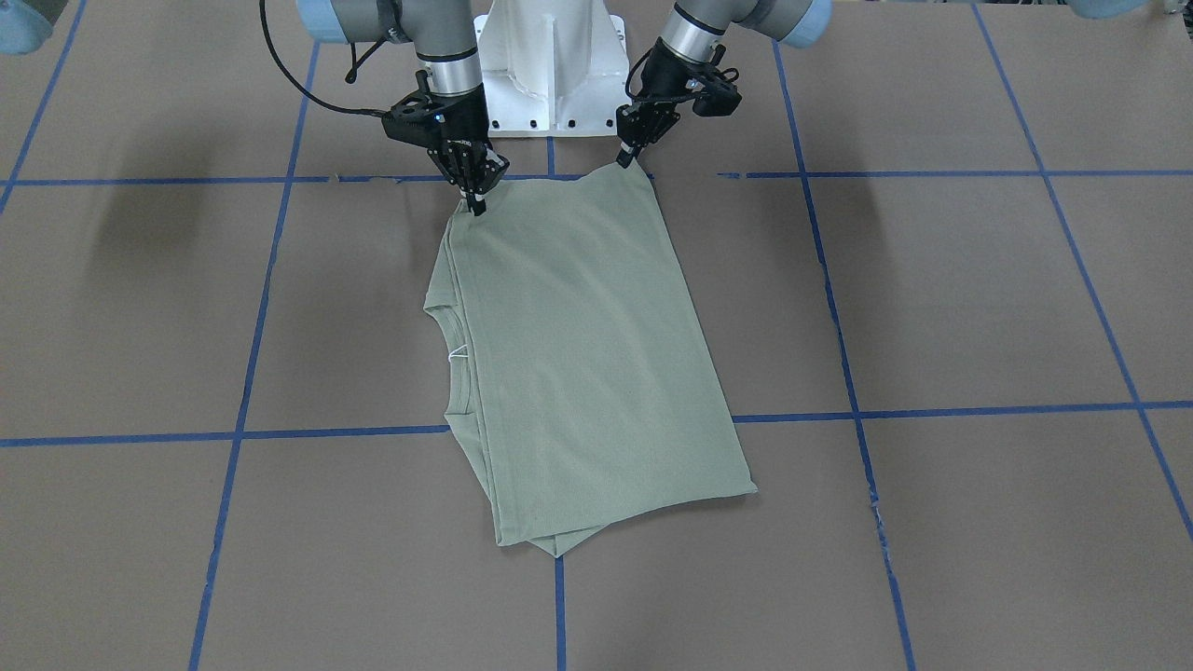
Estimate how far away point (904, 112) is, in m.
1.084
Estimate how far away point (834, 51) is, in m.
1.139
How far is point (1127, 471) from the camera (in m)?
0.844
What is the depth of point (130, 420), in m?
0.812
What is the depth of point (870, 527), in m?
0.796
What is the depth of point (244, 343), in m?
0.861
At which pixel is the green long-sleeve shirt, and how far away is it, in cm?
(596, 400), 84.2 cm
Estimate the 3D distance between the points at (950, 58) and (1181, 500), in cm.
78.5
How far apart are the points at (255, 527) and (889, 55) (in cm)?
123.4
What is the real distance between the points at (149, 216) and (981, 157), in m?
1.297
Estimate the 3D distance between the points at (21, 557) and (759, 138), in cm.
113.8
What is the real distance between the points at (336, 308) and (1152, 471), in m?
1.109
